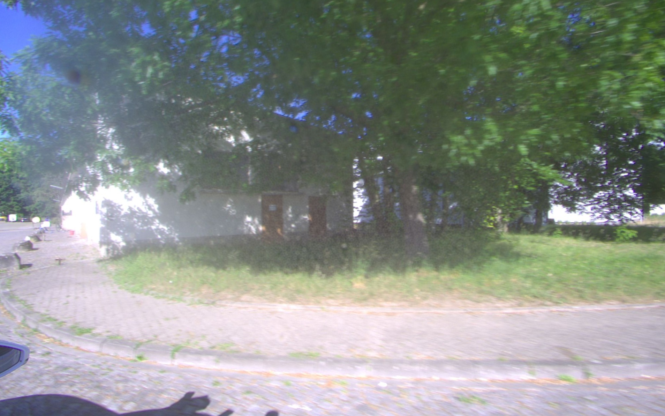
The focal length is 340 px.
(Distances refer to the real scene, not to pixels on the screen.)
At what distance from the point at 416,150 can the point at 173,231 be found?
916 cm

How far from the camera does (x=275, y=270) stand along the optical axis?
7.00 metres

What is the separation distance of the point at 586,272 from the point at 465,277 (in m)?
2.78

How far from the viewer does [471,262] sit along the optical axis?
7087 millimetres

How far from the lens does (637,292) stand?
5.36 m

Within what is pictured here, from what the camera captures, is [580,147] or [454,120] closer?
[454,120]

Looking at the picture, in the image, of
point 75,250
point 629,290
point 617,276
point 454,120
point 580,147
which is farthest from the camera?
point 75,250

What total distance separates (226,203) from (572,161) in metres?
10.2

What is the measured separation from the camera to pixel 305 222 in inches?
566

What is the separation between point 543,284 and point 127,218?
1080 centimetres

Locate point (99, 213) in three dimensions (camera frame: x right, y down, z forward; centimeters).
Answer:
(-821, 20, 1209)

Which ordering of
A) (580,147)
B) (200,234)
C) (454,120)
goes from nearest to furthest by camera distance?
(454,120)
(580,147)
(200,234)

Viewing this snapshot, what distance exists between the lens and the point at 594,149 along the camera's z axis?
5.86 meters

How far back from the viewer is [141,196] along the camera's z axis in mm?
10577

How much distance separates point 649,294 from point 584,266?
2.22m

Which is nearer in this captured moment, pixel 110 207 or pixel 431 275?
pixel 431 275

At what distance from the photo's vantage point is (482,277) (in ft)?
20.4

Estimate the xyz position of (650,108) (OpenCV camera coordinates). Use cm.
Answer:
(429, -129, 463)

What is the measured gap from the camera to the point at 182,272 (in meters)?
6.73

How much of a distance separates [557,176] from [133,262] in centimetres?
1320

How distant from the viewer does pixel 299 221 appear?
14.2m

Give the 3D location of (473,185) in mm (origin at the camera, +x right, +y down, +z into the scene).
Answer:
(5831, -888, 14189)

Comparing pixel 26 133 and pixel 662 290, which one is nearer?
pixel 662 290
